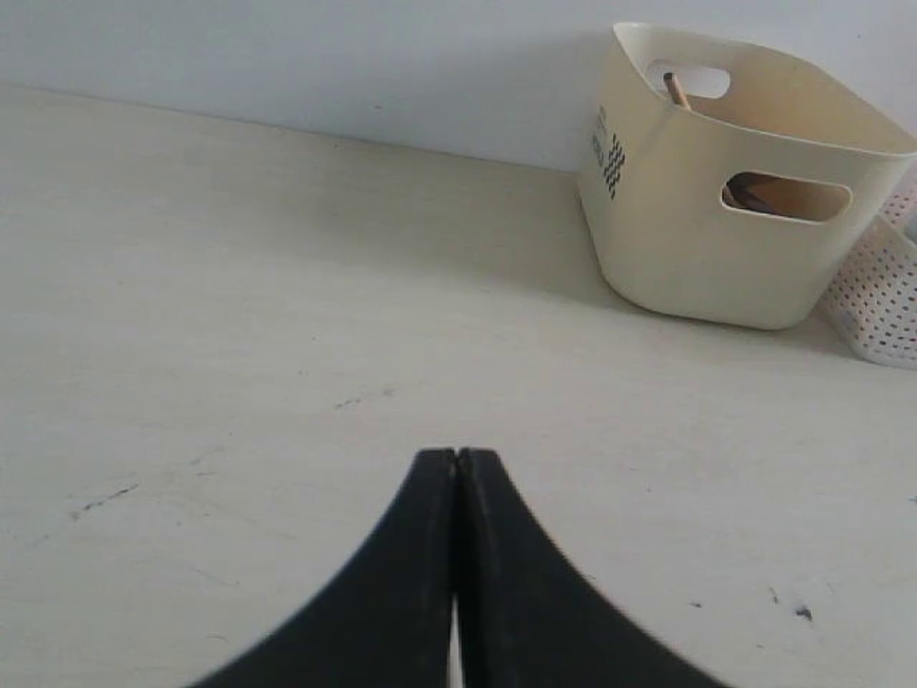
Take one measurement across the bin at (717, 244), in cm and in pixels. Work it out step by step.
True size ≈ 22.7 cm
Opposite edges: (585, 150), (872, 217)
Size in pixels = √((872 - 585)² + (217 - 150)²) = 295 px
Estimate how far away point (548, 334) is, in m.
0.455
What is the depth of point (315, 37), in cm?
60.6
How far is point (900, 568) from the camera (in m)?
0.346
